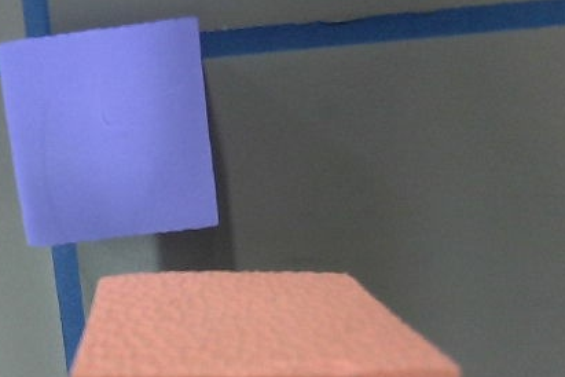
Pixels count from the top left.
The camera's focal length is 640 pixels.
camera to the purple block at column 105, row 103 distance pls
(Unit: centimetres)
roughly 18.6 centimetres
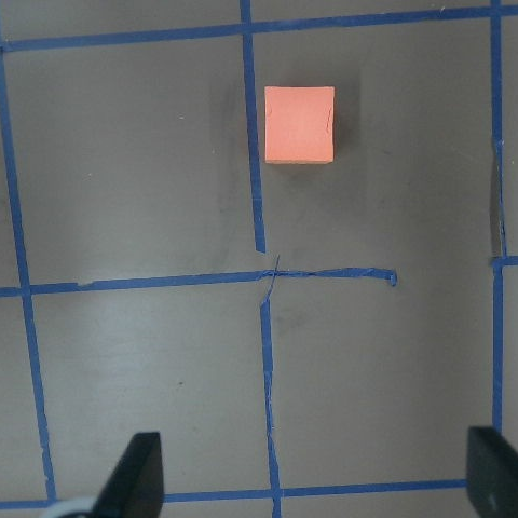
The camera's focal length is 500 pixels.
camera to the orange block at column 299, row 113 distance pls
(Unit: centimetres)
roughly 42.9 centimetres
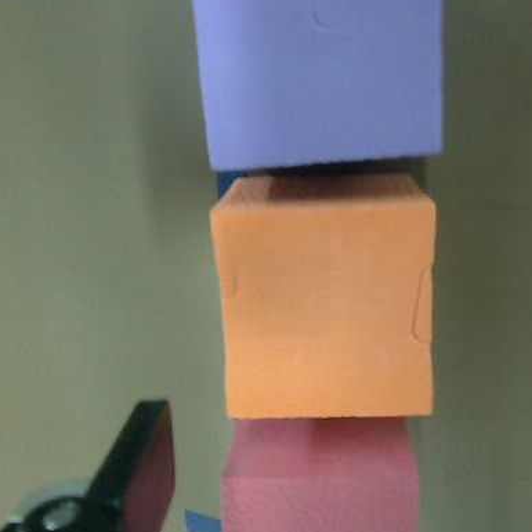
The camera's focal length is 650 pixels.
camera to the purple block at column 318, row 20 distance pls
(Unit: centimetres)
roughly 15.4 centimetres
